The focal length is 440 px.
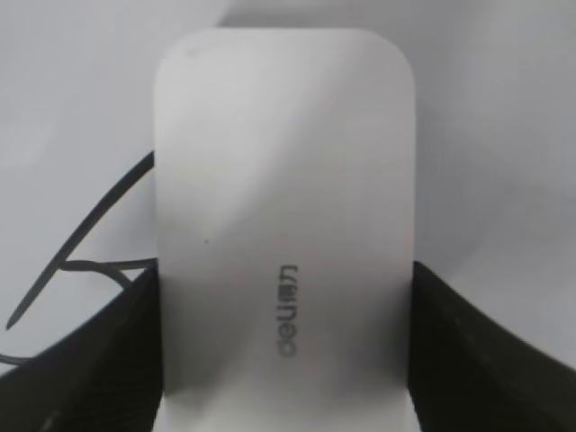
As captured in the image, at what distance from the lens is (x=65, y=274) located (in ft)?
0.502

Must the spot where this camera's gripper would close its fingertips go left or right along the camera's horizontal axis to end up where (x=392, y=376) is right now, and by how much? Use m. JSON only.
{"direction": "right", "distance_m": 0.026}

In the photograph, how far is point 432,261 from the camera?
0.150m

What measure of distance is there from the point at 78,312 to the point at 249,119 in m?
0.102

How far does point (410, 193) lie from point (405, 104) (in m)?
0.020

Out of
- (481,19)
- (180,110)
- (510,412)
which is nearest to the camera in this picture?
(510,412)

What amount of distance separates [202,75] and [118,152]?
62mm

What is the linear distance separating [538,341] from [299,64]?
12.6 centimetres

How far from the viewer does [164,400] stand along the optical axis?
0.109m

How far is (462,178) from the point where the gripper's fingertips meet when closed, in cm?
7.1

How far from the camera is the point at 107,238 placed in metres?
0.151

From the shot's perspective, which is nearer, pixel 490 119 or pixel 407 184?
pixel 407 184

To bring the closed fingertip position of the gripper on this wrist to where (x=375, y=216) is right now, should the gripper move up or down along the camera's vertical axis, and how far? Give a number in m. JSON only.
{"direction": "up", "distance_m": 0.021}

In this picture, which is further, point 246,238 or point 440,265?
point 440,265

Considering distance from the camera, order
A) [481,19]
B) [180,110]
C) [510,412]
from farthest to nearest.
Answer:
[481,19]
[180,110]
[510,412]

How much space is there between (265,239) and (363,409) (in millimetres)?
47

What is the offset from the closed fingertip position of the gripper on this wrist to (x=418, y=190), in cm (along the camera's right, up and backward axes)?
(4.4, 2.8, -2.5)

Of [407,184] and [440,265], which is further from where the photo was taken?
[440,265]

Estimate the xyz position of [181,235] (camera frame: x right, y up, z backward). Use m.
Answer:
(-0.025, -0.008, -0.102)

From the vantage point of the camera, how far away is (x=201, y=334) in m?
0.104

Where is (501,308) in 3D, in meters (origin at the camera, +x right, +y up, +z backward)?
(0.072, -0.037, -0.151)

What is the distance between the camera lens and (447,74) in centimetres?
14.2

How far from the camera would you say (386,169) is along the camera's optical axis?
0.334ft

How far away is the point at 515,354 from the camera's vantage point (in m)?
0.076

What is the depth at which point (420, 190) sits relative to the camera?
14.6 cm

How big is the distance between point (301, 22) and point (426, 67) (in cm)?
4.3

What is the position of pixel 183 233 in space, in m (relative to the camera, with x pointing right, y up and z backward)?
(-0.025, -0.008, -0.102)
